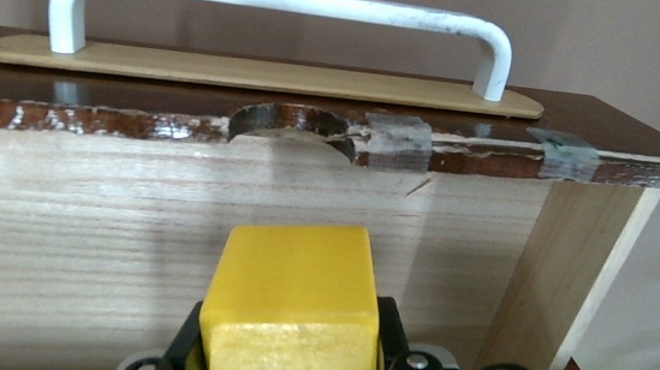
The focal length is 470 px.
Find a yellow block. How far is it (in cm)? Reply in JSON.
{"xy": [289, 317], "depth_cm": 12.7}
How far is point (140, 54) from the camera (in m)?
0.166
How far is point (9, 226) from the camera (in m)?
0.215
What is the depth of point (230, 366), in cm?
13.0
